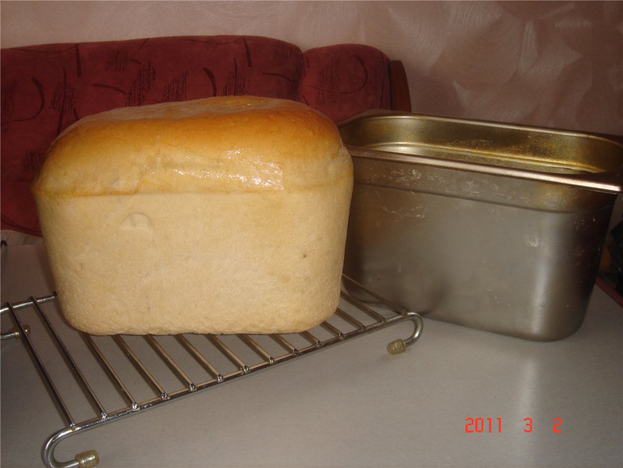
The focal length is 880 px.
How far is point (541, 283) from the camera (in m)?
0.691
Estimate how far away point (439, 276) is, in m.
0.725
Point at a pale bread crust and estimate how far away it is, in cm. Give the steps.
Pixel: (200, 219)
Edge pixels: (43, 231), (347, 209)
Span in the image = √((347 - 43)² + (231 - 209)²) = 305 px
True span ≈ 21.6 cm
Depth = focal length × true span / span in the image = 880 × 21.6 / 305 = 62.3 cm
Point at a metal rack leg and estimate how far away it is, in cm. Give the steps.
Pixel: (412, 339)
Edge pixels: (394, 354), (420, 316)
Span in the image = √((420 - 394)² + (354 - 316)²) = 46 px
True span ≈ 3.8 cm
Depth = focal length × true span / span in the image = 880 × 3.8 / 46 = 72.7 cm
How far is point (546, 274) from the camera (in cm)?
68.8
